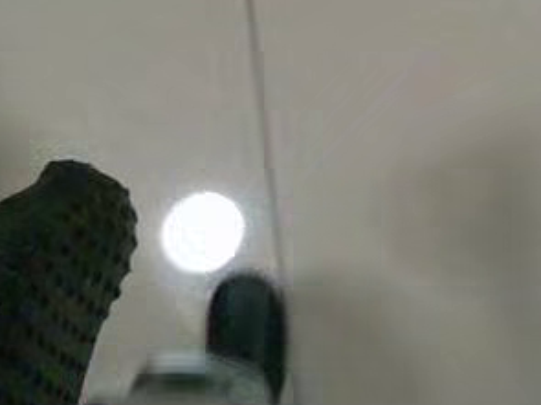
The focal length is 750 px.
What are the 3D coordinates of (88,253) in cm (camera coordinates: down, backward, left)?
(0.6, -8.9, 2.1)

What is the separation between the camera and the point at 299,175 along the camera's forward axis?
629 mm

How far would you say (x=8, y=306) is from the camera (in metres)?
0.072

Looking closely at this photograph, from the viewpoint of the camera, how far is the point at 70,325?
0.084m

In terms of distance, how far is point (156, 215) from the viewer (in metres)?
0.640

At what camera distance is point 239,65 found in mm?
630

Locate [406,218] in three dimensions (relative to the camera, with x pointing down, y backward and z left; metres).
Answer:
(0.013, -0.615, -0.113)

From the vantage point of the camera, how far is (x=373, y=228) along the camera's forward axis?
61.8cm

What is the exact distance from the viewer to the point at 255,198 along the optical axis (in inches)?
24.91

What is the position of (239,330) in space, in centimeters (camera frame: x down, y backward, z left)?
(9.5, -56.7, 2.3)

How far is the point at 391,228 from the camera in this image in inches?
24.26

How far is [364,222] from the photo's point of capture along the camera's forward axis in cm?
61.9
